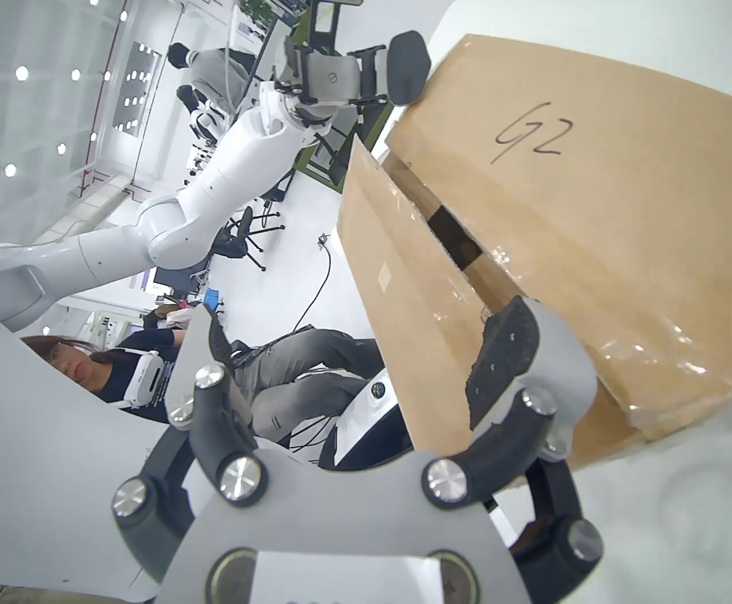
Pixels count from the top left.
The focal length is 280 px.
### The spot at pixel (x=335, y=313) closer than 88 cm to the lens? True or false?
false

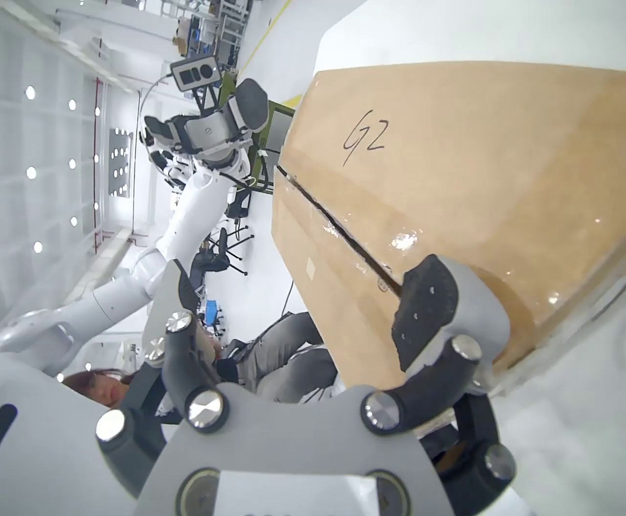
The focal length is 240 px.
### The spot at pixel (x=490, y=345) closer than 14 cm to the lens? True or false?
true

